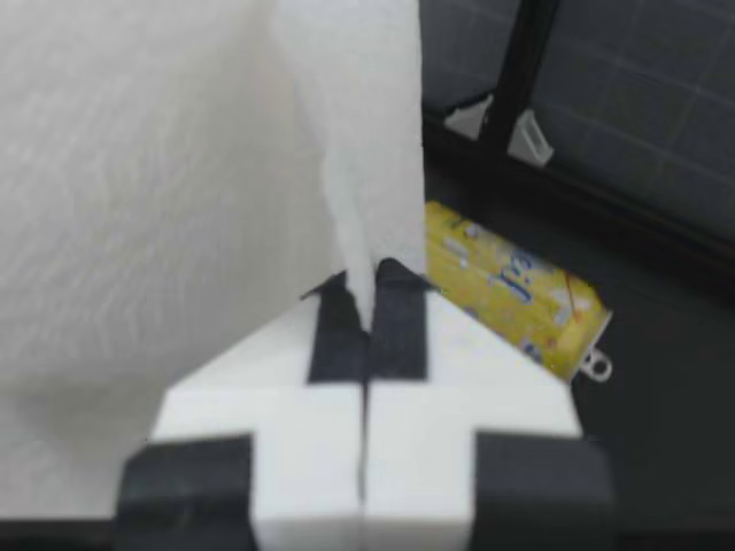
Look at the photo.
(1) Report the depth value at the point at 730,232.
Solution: about 538 mm
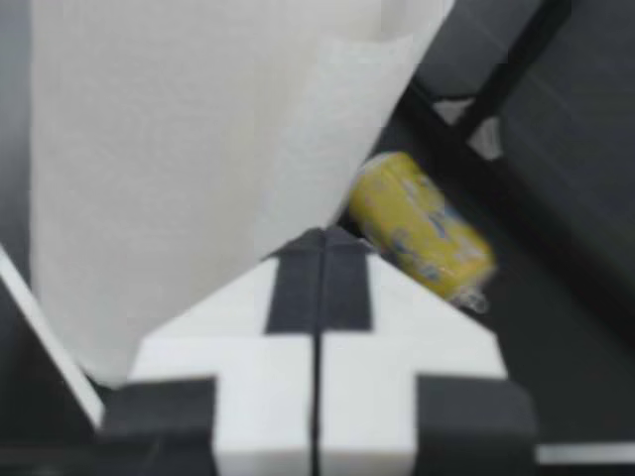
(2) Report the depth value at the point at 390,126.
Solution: about 634 mm
